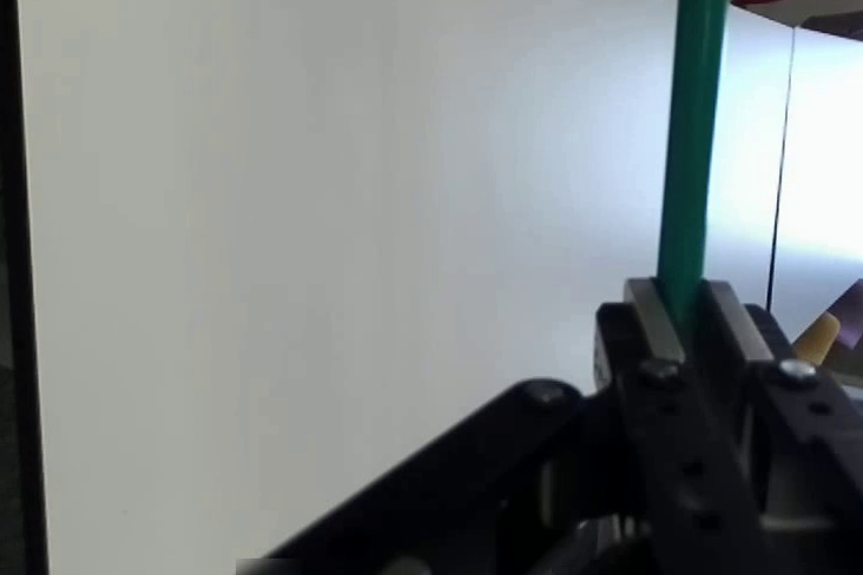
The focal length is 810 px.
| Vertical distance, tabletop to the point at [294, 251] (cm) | 0.0 |
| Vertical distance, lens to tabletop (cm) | 46.7 |
